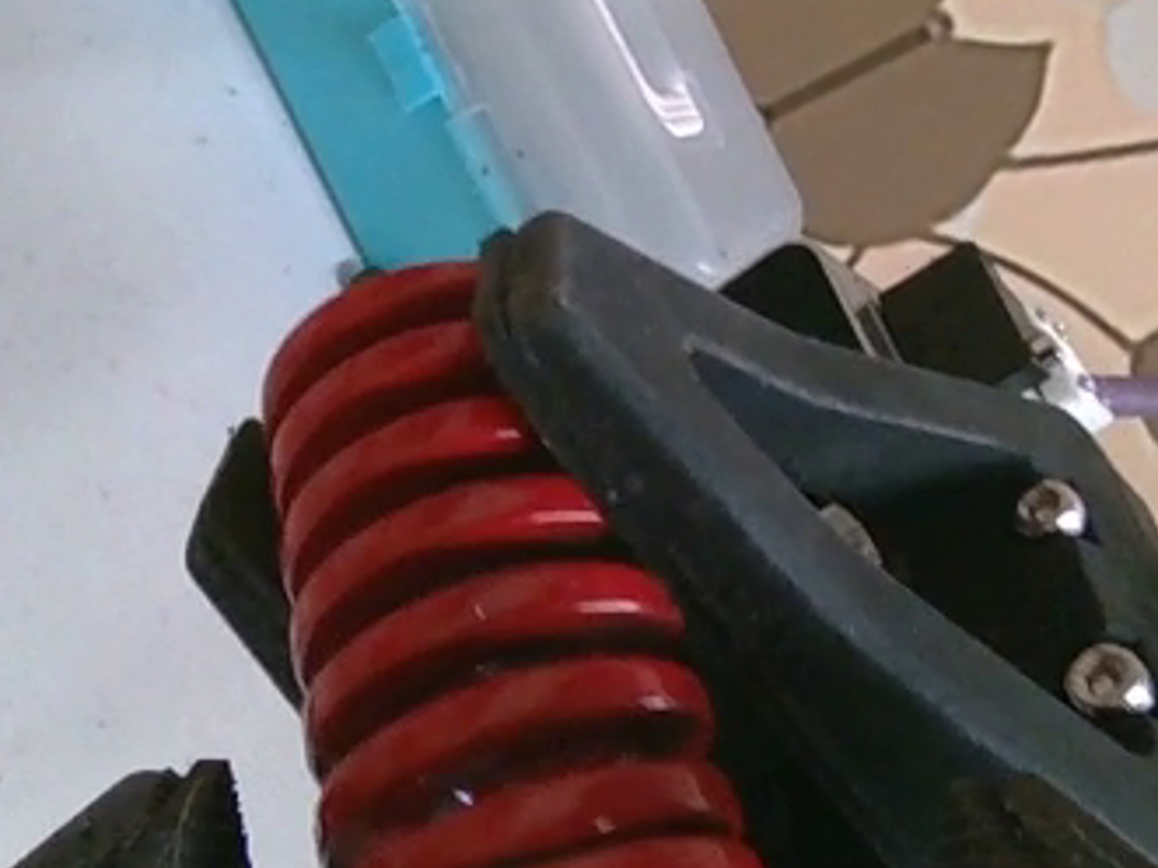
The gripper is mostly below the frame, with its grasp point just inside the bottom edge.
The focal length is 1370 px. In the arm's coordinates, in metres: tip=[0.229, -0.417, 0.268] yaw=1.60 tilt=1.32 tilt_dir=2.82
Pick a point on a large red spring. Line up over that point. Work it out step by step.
Large red spring: at (530, 827)
Where the gripper would land: (605, 850)
Offset right in the image ~ -0.010 m
Offset up in the image ~ -0.002 m
Image right, in the arm's axes = (cos(yaw), sin(yaw)) = (cos(1.60), sin(1.60)) = (-0.029, 1.000)
Image up, in the arm's axes = (-sin(yaw), cos(yaw)) = (-1.000, -0.029)
Move = offset right * image right + offset up * image up = -0.010 * (-0.029, 1.000) + (-0.002) * (-1.000, -0.029) = (0.002, -0.010) m
Target = tip + move = (0.229, -0.417) + (0.002, -0.010) = (0.231, -0.427) m
Length of the move = sqrt(0.002**2 + (-0.010)**2) = 0.010 m
Lined up already (within 0.02 m)? 0.010 < 0.02, so yes
